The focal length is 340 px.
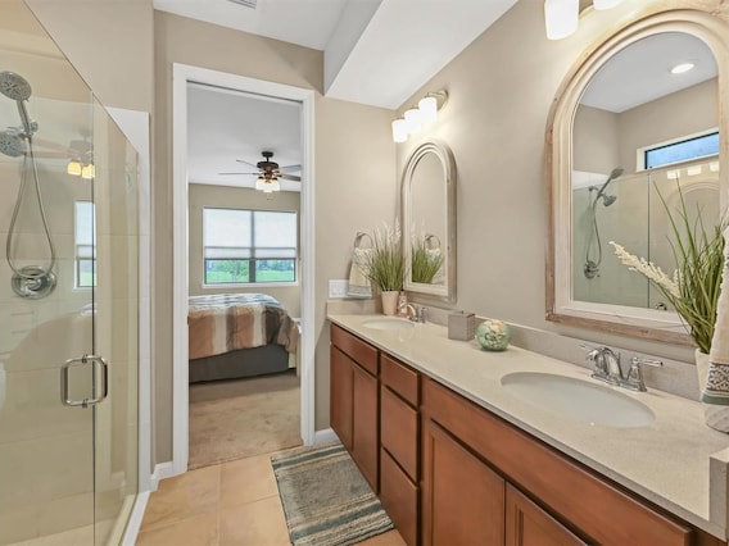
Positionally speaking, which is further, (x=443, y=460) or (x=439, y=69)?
(x=439, y=69)

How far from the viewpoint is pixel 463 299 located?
194 centimetres

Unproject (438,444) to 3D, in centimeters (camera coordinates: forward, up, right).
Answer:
(122, -61, 26)

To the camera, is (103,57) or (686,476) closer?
(686,476)

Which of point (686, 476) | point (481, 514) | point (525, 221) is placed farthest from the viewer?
point (525, 221)

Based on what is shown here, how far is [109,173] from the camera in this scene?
160 centimetres

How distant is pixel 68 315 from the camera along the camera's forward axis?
1.39 m

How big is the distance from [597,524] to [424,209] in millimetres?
1834

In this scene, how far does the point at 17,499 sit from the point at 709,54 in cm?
258

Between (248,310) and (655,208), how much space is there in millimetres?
3326

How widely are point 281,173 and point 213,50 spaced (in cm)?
259

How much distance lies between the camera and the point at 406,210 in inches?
97.1

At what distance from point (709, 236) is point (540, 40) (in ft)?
3.42

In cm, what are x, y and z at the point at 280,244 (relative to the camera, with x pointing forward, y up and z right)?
(651, 55, -162)

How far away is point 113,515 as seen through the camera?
59.3 inches

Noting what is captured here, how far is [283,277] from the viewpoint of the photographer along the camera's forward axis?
21.4ft

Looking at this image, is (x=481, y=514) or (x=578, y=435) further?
(x=481, y=514)

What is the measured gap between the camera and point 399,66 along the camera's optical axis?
205 centimetres

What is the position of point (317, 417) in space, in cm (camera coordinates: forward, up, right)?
(238, -101, -33)

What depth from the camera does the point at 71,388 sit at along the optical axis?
141 cm

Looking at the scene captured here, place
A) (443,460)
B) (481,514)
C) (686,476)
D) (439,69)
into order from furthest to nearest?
(439,69), (443,460), (481,514), (686,476)

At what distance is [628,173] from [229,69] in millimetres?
2206

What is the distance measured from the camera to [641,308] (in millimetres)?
1150
